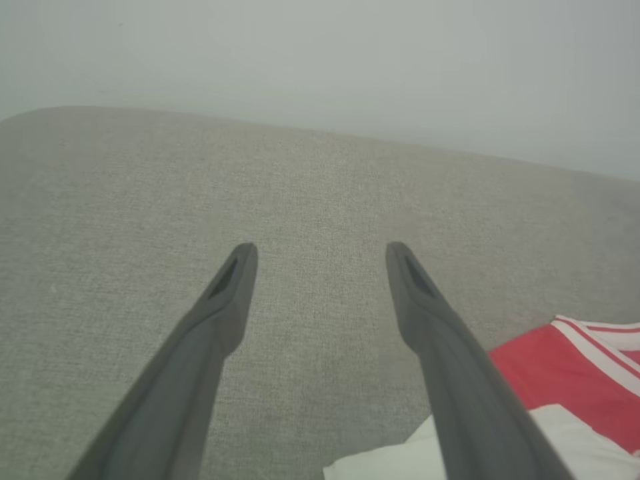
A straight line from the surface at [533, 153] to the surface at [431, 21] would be 13 inches long.
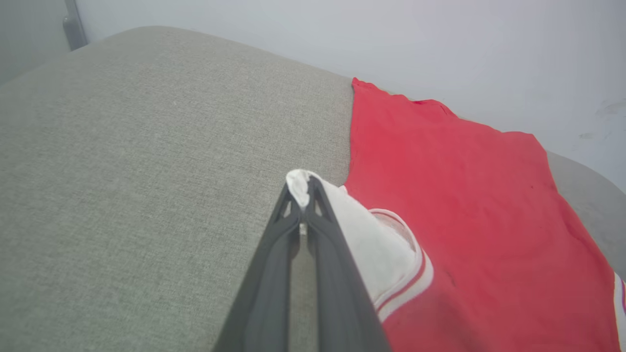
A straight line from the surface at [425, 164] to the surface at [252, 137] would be 8 inches long.
